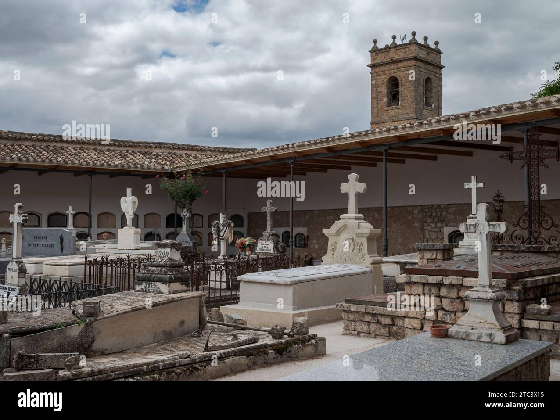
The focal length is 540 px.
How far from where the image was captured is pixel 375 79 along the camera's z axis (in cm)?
2862

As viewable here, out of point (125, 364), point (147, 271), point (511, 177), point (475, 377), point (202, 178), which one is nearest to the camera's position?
point (475, 377)

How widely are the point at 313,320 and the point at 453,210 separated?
9.74m

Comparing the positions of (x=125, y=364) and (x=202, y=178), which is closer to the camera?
(x=125, y=364)

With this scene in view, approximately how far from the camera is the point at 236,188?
24347 millimetres

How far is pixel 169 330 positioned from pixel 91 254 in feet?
29.2

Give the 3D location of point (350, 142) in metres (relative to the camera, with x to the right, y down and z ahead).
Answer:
(1.78, -1.68, 13.42)

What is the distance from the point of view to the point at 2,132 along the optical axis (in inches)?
797

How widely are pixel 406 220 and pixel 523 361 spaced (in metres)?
13.6

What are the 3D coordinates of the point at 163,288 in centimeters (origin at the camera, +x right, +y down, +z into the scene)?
(-135, 91, 619)

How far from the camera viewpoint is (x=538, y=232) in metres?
9.20

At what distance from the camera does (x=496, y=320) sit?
4.74 m

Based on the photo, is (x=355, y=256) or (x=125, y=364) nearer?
(x=125, y=364)

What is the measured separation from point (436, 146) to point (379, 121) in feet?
45.7

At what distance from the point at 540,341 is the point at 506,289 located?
89cm

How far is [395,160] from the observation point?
686 inches

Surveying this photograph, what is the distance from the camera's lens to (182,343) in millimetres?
5646

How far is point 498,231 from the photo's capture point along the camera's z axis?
5172 mm

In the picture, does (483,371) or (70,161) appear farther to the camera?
(70,161)

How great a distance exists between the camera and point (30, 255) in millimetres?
14558

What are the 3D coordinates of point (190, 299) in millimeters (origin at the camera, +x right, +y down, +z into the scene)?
(-1027, 1019, 6131)

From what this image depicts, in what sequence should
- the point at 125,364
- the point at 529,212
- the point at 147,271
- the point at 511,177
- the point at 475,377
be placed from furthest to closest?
the point at 511,177 → the point at 529,212 → the point at 147,271 → the point at 125,364 → the point at 475,377

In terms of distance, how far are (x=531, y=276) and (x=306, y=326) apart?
2676mm
